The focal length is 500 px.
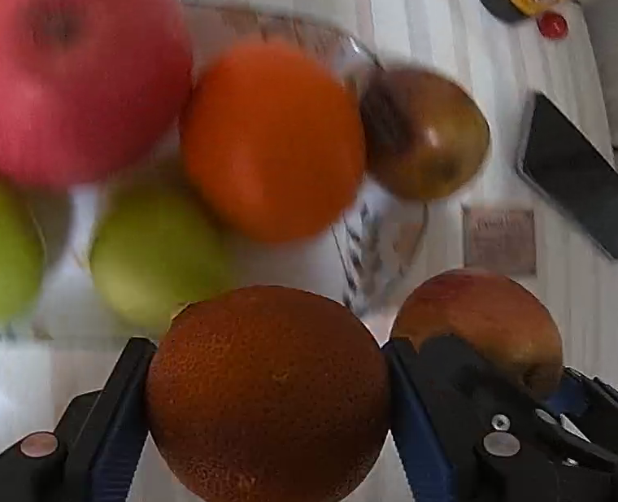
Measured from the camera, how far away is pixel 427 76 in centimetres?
20.2

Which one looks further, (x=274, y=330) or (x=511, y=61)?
(x=511, y=61)

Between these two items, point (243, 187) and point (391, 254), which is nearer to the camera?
point (243, 187)

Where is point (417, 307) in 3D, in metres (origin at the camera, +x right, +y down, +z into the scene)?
(0.039, 0.020, 0.174)

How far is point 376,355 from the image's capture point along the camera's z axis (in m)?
0.10

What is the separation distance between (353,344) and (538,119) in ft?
1.01

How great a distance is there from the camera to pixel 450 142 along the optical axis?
19.3 centimetres

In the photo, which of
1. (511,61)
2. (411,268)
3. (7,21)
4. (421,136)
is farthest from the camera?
(511,61)

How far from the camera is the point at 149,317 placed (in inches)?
6.96

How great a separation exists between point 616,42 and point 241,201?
17.49 inches

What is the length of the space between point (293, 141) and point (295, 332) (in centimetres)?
9.2

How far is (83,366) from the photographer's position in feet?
0.68

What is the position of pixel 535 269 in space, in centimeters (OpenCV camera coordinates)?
(16.5, 1.5, 33.7)

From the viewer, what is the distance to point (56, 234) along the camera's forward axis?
0.20m

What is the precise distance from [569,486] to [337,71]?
0.739 ft

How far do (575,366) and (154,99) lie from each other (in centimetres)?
36.7

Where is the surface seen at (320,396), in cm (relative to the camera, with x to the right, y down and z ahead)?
(0.3, 2.8, 9.3)

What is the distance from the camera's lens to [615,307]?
1.274ft

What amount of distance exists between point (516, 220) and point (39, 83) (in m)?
0.30

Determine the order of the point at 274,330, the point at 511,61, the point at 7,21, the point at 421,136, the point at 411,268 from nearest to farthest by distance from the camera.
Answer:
1. the point at 274,330
2. the point at 7,21
3. the point at 421,136
4. the point at 411,268
5. the point at 511,61

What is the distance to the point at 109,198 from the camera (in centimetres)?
20.9

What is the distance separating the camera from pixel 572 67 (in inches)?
14.95
